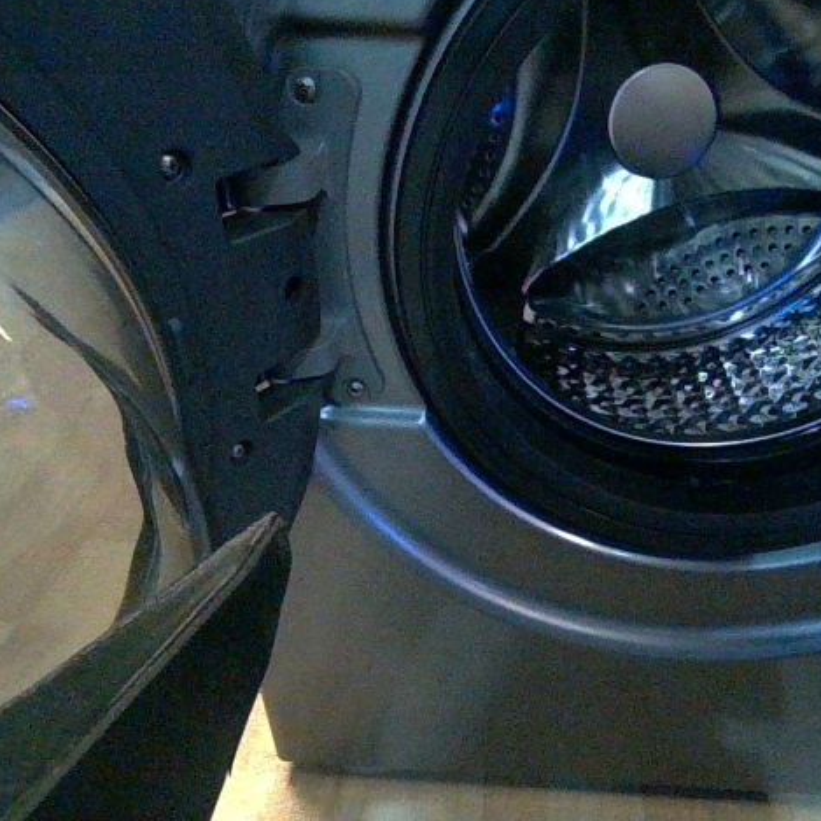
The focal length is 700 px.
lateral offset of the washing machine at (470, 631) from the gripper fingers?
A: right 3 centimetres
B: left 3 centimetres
B
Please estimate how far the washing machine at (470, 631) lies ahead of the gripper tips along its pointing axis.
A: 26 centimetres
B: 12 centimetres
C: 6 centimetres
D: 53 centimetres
A
